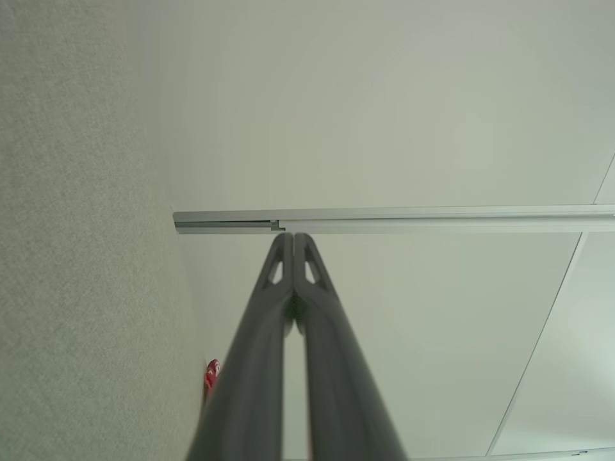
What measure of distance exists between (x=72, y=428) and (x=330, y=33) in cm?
65.4

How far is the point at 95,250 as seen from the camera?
0.784 ft

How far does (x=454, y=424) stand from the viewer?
1.092 m

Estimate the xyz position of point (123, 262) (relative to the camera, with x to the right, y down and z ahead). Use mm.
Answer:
(-166, 29, 278)

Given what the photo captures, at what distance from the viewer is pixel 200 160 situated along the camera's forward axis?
2.222 feet

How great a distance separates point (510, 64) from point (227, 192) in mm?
638

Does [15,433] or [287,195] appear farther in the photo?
[287,195]

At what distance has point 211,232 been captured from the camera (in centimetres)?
75.3

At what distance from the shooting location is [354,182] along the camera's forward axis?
0.707 meters

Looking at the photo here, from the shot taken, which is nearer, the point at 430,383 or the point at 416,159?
the point at 416,159

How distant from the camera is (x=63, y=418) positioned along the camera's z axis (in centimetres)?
20.3

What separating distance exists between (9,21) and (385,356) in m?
1.009

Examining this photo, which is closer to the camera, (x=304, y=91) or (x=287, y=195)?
(x=304, y=91)

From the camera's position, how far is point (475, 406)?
1047mm

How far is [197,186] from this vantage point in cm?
70.5

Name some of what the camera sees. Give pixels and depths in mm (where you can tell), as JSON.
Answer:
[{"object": "red garment", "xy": [211, 375]}, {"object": "table", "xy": [19, 256], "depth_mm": 173}]

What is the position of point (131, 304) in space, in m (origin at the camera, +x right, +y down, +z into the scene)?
(-0.165, 0.069, 0.290)

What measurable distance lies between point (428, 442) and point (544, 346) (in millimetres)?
551
